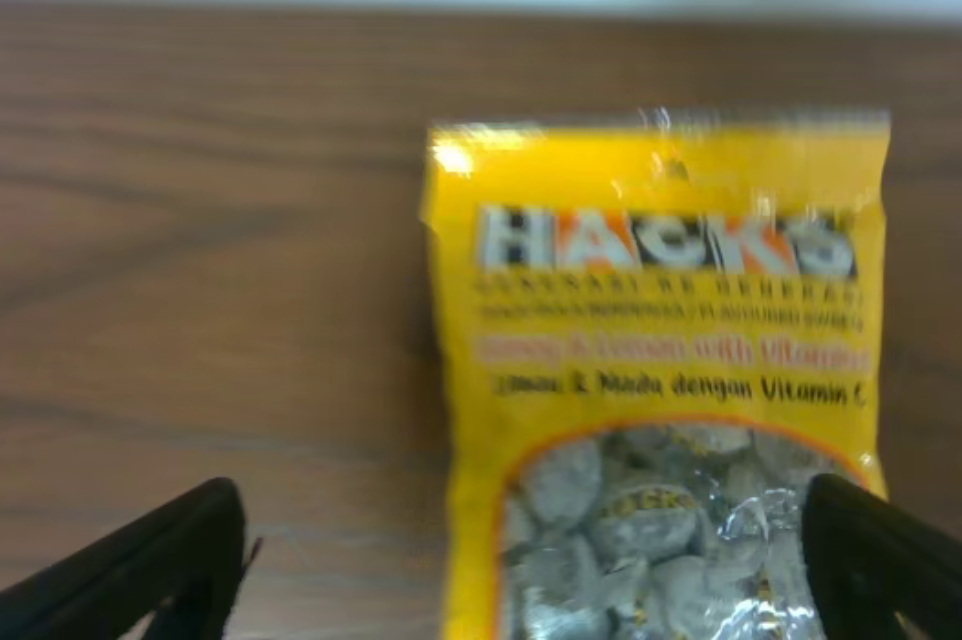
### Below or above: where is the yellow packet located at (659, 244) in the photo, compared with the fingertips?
above

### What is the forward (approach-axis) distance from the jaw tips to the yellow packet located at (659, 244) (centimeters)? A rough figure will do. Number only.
6

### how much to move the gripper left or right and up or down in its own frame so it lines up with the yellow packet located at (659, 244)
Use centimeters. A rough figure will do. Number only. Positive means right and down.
(+3, -3)

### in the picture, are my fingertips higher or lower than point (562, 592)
higher

